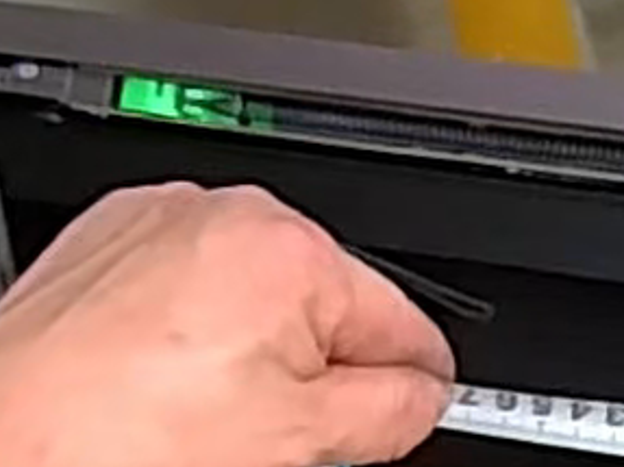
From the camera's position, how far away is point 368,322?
1.241 ft

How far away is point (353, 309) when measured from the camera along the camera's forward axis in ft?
1.22

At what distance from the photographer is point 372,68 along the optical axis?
1.566ft

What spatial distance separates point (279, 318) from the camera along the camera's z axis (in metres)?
0.35

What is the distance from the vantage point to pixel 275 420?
0.36 meters

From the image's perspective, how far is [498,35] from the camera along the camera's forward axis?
129.4 centimetres

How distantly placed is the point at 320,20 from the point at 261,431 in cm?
95.8

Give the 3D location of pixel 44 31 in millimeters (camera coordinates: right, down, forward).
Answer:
(-87, -66, 507)

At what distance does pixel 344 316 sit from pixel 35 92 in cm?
14.7

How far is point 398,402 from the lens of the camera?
38.6 cm

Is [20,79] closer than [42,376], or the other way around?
[42,376]

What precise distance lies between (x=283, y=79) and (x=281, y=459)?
0.15m

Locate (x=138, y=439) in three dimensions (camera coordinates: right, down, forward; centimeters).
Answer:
(-3.8, 4.5, 34.2)

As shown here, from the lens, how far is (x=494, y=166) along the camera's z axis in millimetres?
448

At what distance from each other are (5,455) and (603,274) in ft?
0.66

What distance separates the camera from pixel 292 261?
359 millimetres

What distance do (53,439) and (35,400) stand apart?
10mm

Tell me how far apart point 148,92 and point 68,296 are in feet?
0.40

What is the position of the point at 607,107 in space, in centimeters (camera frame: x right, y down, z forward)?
(8.8, -3.8, 45.1)
